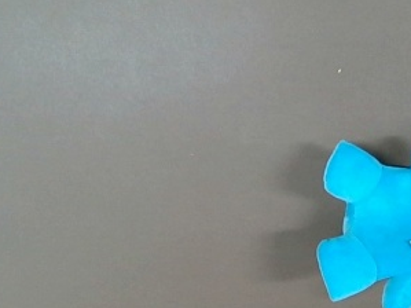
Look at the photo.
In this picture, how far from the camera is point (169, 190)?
56.0 centimetres
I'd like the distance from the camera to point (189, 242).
56.4 centimetres
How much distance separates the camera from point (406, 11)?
49.8 centimetres
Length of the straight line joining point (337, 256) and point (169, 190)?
18.4 centimetres
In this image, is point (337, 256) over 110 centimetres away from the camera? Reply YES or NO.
NO
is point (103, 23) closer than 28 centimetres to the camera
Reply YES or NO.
NO
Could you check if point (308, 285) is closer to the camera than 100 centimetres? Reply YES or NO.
YES
